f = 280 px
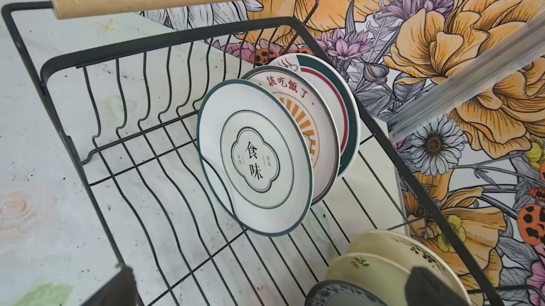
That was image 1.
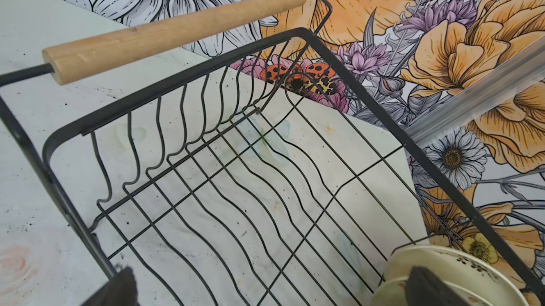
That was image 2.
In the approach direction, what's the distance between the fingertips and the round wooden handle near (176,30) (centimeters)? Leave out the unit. 13.6
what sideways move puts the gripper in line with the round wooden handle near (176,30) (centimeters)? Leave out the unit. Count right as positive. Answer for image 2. -6.3
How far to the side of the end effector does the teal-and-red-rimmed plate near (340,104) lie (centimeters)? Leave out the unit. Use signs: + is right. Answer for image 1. +9.1
